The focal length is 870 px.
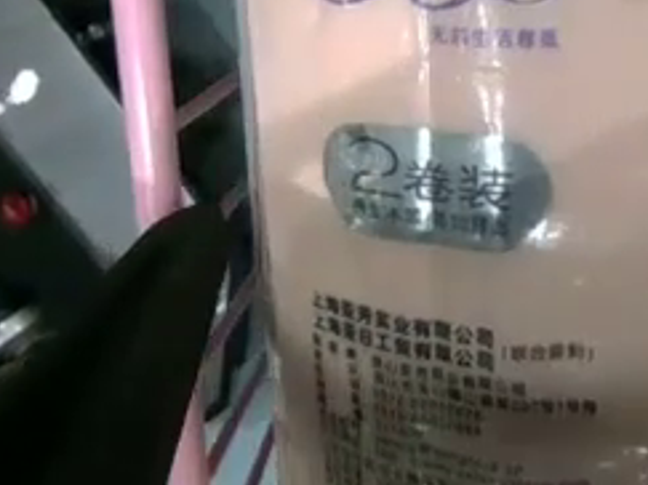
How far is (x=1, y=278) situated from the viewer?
74.7 centimetres

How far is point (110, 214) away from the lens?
68.6 cm

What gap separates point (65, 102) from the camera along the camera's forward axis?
663 millimetres

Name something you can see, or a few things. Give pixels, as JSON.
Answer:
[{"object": "pack", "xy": [534, 182]}]

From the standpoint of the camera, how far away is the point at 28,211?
27.83 inches

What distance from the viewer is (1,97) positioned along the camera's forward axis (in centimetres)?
67.2
